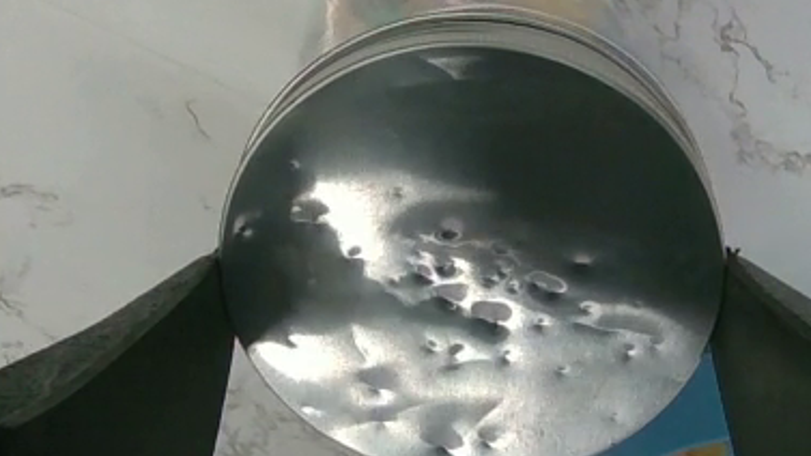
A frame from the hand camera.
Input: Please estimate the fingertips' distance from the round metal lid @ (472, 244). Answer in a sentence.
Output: Distance from the claw tips to the round metal lid @ (472, 244) is estimated at 1.7 cm.
